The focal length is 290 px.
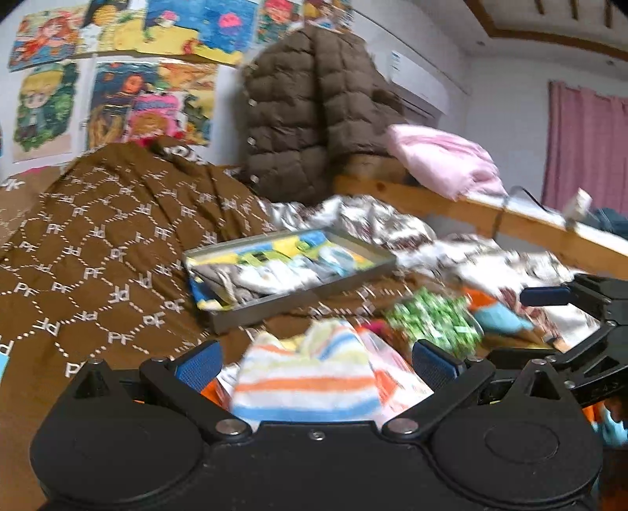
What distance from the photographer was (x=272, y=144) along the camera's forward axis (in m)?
0.91

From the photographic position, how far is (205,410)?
0.212ft

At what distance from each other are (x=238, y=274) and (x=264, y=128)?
666mm

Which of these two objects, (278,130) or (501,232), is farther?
(278,130)

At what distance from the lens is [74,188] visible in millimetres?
484

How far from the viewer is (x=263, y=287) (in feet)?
1.40

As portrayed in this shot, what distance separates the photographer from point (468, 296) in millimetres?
418

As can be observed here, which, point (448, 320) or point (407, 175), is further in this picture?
point (407, 175)

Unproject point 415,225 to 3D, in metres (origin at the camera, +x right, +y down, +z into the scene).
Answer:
(0.239, -0.109, 0.681)

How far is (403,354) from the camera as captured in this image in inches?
14.13

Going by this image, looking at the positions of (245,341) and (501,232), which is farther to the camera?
(501,232)

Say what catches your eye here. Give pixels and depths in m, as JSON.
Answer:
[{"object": "brown blanket", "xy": [98, 244], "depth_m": 0.418}]

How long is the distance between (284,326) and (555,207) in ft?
9.48

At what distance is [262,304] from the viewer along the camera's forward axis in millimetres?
417

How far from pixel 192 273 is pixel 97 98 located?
906 mm

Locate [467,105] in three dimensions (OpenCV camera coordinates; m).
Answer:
(1.634, -1.790, 2.500)

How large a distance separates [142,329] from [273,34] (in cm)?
141.5

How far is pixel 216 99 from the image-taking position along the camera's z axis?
1042 millimetres
